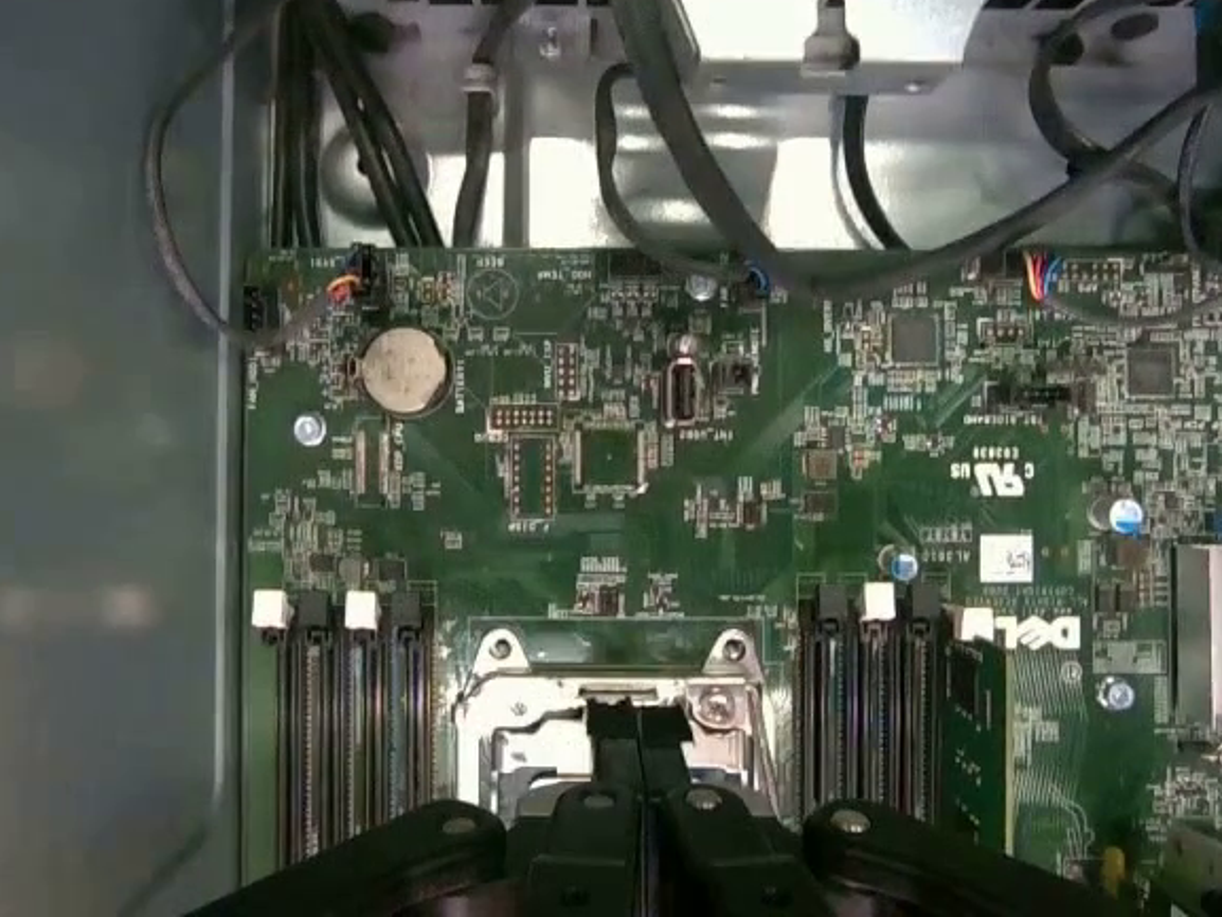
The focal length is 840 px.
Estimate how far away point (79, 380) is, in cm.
14.1
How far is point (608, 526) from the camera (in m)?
0.203
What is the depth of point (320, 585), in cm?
20.2
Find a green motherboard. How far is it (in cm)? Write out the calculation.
Location: (926, 498)
Edges: (246, 558), (1220, 579)
Size in pixels = sqrt((1220 - 246)^2 + (579 - 558)^2) = 974 px
Physical size: about 22.8 cm
Depth = focal length * physical size / size in pixels = 840 * 22.8 / 974 = 19.7 cm
